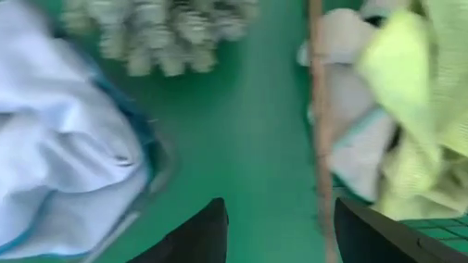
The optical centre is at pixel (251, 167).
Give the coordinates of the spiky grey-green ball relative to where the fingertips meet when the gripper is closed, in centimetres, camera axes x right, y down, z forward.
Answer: (-7.1, -10.7, 8.0)
